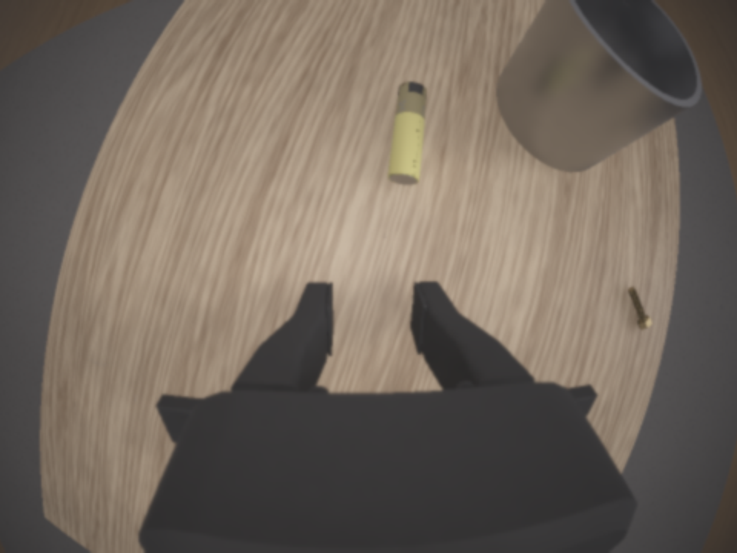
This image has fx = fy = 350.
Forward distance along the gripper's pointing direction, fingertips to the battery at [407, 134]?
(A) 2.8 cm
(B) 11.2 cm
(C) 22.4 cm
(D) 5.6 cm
(A)
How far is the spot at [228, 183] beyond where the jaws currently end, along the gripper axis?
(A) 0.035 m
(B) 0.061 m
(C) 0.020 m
(A)
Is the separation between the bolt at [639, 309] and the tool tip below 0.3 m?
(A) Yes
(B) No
(A)
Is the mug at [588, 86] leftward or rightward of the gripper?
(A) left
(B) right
(B)
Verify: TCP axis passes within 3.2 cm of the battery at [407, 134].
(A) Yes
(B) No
(B)
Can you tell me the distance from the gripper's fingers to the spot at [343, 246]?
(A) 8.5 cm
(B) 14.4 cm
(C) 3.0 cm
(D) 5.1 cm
(C)
